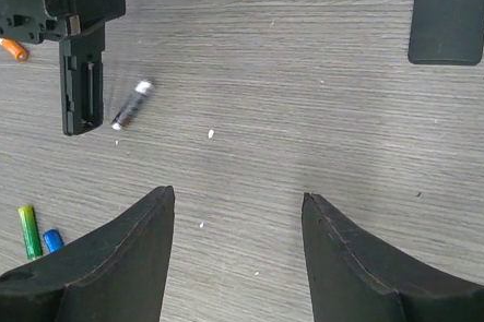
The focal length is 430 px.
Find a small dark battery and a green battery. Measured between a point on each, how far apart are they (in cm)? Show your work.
Small dark battery: at (141, 93), depth ≈ 31.8 cm
Green battery: at (32, 243), depth ≈ 33.8 cm
Difference in the image plane ≈ 14.9 cm
Depth difference = 33.8 - 31.8 = 2.0 cm
Straight-line distance = sqrt(difference in the image plane^2 + depth difference^2) = sqrt(14.9^2 + 2.0^2) = 15.0 cm
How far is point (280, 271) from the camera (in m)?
0.264
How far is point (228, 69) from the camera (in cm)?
29.1
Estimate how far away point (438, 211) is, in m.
0.231
